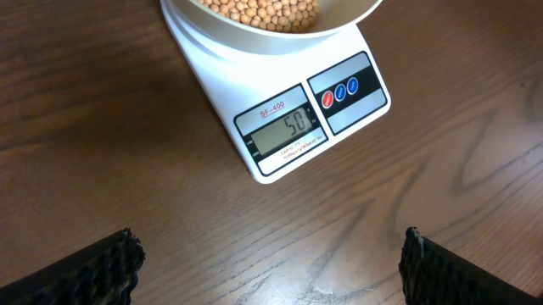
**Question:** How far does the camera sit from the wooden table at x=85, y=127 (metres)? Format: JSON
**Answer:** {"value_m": 0.209}

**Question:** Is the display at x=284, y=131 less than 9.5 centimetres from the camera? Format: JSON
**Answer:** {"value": false}

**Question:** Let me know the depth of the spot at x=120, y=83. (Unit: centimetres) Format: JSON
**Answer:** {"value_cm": 21.9}

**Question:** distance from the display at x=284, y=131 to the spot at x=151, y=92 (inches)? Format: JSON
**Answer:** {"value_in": 4.5}

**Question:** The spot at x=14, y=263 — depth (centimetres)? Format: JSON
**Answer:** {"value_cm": 18.9}

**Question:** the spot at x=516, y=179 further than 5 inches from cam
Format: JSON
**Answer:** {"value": true}

